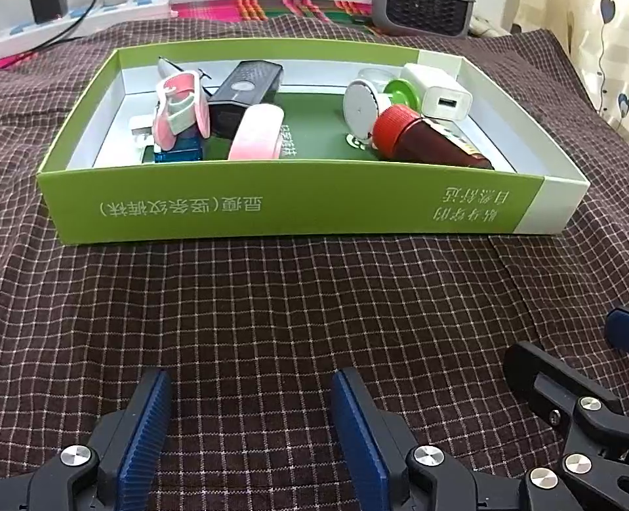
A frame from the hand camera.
the spot at [483, 460] / the spot at [311, 261] distance (inches) = 3.8
Euclidean distance the spot at [188, 65] to the spot at [368, 239] (inches) = 6.4
camera proximity the spot at [458, 21] vs the spot at [483, 460] = spot at [483, 460]
distance camera to the spot at [368, 239] (inches) = 6.5
camera depth of the spot at [311, 261] (inches) = 6.1
depth reading for the spot at [188, 65] (inches) = 8.9
the spot at [218, 449] distance from the spot at [44, 165] (inches) = 4.4
the spot at [44, 165] range from camera (inches) = 4.6
